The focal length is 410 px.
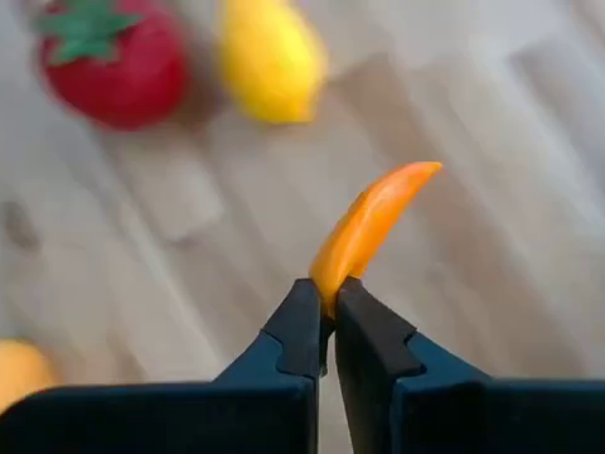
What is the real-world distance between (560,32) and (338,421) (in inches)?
9.75

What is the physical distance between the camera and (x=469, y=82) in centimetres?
22.9

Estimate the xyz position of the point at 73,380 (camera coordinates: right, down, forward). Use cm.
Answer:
(-12.8, 8.6, 22.4)

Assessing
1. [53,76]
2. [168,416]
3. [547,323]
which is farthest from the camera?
[547,323]

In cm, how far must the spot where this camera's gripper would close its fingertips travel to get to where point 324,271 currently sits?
1.1

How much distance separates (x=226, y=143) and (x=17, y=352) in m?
0.152

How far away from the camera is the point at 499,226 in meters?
0.223

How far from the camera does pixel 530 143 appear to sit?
0.740 ft

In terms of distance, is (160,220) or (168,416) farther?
(160,220)

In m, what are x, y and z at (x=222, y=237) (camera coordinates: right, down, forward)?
(-0.045, 0.006, 0.228)

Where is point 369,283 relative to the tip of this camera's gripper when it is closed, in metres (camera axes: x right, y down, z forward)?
(0.028, 0.012, 0.114)

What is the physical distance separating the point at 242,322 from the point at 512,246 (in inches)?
5.99

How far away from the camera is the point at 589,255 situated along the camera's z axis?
0.723ft

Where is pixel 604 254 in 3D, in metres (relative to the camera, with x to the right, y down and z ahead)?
(0.162, 0.015, 0.220)

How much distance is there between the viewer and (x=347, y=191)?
0.746 feet

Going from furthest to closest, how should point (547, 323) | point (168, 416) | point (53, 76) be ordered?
point (547, 323) → point (53, 76) → point (168, 416)

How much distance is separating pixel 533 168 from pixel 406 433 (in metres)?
0.212

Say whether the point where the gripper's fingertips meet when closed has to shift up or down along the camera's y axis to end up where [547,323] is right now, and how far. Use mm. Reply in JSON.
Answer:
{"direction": "down", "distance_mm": 33}

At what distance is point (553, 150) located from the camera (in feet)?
0.738

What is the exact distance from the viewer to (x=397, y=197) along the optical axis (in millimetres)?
113

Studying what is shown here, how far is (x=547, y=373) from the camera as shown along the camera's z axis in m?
0.217

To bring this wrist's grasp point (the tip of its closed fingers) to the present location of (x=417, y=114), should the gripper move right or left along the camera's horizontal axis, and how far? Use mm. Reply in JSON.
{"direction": "right", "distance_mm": 56}

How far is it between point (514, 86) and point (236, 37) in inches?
6.07

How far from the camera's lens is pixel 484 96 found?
0.228 metres

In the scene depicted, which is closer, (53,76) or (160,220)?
(53,76)

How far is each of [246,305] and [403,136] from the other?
0.128 m
